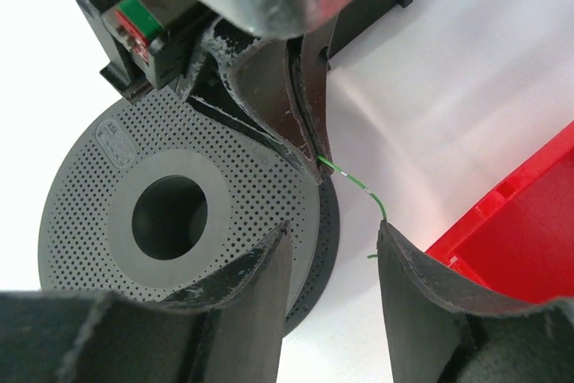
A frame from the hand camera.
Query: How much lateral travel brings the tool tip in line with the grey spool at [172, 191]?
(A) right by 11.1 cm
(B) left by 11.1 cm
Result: B
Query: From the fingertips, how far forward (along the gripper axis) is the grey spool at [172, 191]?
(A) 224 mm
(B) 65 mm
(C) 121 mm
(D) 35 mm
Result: B
